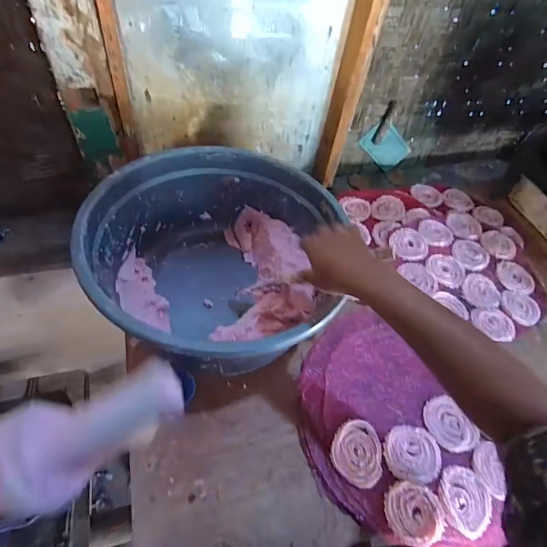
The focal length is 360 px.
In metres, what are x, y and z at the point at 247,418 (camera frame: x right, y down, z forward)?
(-0.039, 0.218, 0.546)

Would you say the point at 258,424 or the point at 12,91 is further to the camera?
the point at 12,91

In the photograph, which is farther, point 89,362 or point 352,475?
point 89,362

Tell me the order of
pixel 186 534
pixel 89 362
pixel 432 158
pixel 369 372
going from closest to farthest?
pixel 186 534 → pixel 369 372 → pixel 432 158 → pixel 89 362

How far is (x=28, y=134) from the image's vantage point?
0.764 meters

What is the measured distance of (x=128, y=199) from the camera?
61.8 centimetres

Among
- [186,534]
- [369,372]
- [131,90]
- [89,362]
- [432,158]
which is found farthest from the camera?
[89,362]

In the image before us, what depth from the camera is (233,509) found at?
48.0cm

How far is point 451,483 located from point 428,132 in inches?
36.18

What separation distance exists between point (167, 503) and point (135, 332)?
0.236 metres

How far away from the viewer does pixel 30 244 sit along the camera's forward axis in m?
0.879

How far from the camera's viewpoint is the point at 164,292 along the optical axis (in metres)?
0.696

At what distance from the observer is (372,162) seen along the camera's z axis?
1.072 m

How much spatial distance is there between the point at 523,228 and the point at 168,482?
936mm

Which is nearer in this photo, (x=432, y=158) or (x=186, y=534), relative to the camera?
(x=186, y=534)

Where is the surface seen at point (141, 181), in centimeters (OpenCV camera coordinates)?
(-22.8, -15.8, 62.5)

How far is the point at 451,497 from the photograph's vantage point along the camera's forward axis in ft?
1.672

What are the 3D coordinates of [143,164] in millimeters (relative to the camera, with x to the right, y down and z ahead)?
(-224, -188, 623)

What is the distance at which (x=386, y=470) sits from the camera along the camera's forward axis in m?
0.521

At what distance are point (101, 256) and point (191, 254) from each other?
20.8 centimetres

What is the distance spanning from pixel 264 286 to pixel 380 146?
2.155 ft

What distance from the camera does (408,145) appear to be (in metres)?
1.062

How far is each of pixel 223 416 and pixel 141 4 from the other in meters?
0.677
